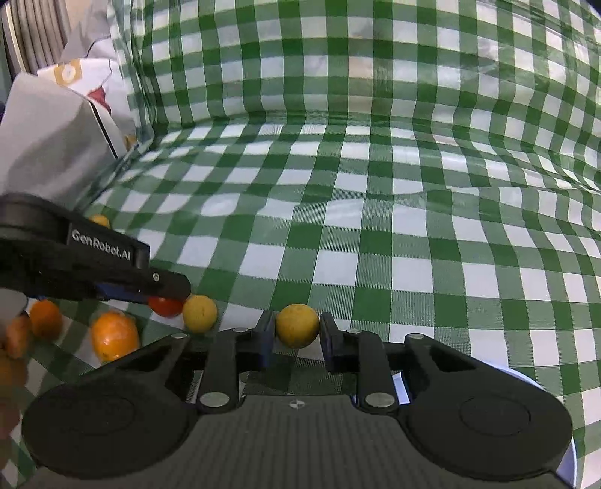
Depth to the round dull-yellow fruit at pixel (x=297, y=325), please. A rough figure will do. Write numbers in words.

thirteen centimetres

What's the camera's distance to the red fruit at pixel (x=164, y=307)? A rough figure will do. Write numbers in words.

nineteen centimetres

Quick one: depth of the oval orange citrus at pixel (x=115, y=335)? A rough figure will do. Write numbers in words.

sixteen centimetres

